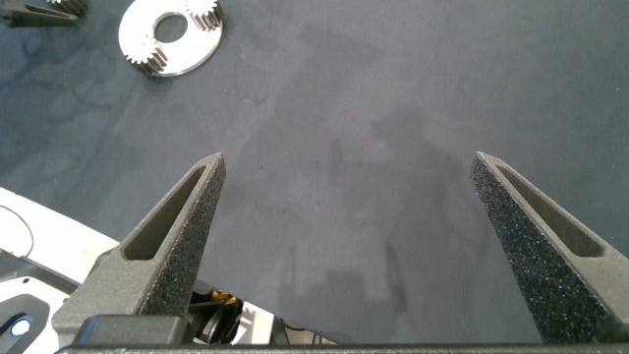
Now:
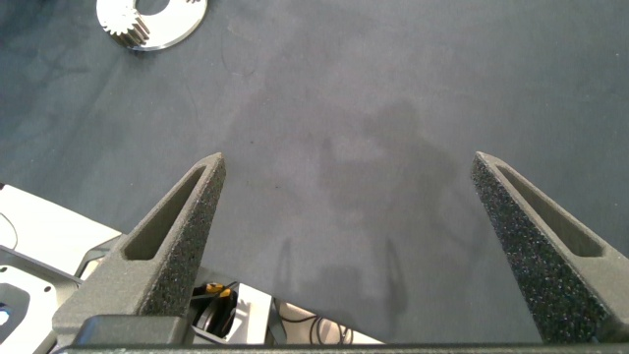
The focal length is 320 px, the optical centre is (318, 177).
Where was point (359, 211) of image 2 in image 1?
[362, 237]
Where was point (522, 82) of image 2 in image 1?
[523, 114]
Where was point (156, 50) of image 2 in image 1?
[173, 76]
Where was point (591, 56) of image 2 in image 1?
[591, 90]
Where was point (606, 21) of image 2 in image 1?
[607, 56]
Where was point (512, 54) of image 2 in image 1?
[514, 86]
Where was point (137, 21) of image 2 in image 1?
[156, 50]
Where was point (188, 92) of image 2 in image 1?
[202, 118]
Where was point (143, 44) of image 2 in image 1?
[161, 71]
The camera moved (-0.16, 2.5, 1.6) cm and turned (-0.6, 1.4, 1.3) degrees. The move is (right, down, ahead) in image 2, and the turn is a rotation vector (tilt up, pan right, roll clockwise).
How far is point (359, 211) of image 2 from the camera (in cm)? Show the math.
Match in image 1: (362, 237)
Lens distortion: small
With the camera's turn undone = (362, 237) rotated by (0.6, -1.4, -1.3) degrees = (355, 232)
Shift in y = 232 - 211 = 21 px
Pixels from centre = 232 - 177 = 55 px
Depth = (focal length × move down - pixels from centre × move ahead) / shift = (320 × 2.5 - 55 × 1.6) / 21 = (800 - 88) / 21 = 712 / 21 = 33.9 cm
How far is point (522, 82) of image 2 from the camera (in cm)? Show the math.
Match in image 1: (523, 114)
Lens distortion: small
With the camera's turn undone = (523, 114) rotated by (0.6, -1.4, -1.3) degrees = (511, 107)
Shift in y = 107 - 82 = 25 px
Pixels from centre = 107 - 177 = -70 px
Depth = (focal length × move down - pixels from centre × move ahead) / shift = (320 × 2.5 - (-70) × 1.6) / 25 = (800 - (-112)) / 25 = 912 / 25 = 36.5 cm
